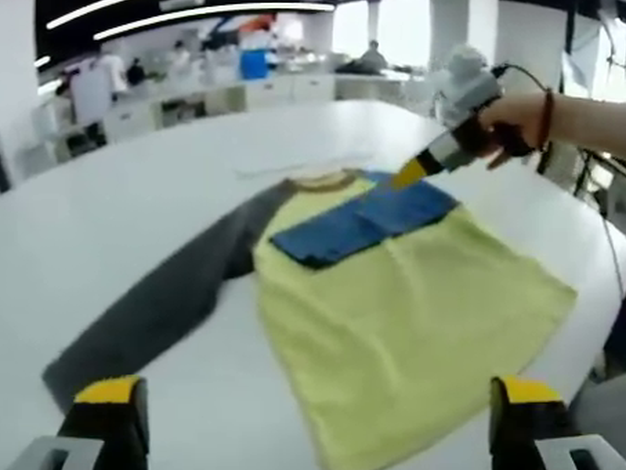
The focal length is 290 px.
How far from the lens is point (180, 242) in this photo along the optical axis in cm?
37.0

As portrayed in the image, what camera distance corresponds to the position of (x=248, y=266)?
32.9cm

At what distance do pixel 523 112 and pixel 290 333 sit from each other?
0.337 m

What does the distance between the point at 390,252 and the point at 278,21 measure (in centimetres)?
653.1

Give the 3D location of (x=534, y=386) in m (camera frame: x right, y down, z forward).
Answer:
(0.083, 0.055, 0.076)

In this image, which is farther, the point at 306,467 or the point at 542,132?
the point at 542,132

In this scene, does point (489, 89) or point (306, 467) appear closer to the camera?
point (306, 467)

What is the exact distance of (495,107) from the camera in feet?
0.865

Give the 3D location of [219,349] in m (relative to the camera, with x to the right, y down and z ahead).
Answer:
(-0.085, 0.101, 0.240)

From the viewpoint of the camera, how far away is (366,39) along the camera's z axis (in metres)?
5.026

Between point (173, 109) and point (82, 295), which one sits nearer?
point (82, 295)

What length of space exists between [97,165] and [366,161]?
763 mm

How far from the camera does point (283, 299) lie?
0.943 feet

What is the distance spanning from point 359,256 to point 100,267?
350mm

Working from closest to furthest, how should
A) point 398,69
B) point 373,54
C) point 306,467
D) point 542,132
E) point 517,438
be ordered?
point 517,438
point 306,467
point 542,132
point 398,69
point 373,54

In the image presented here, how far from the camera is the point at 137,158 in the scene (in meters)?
0.685

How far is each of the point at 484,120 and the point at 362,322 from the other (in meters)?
0.263

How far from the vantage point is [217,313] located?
0.898 ft

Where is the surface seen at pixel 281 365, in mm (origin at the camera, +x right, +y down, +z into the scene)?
(-27, 109, 228)

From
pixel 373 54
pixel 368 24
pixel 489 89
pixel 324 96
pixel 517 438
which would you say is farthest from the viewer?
pixel 368 24

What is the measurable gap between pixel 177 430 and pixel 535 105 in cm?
45.5

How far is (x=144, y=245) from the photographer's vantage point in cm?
36.6

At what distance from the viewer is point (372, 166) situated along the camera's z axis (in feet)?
1.873
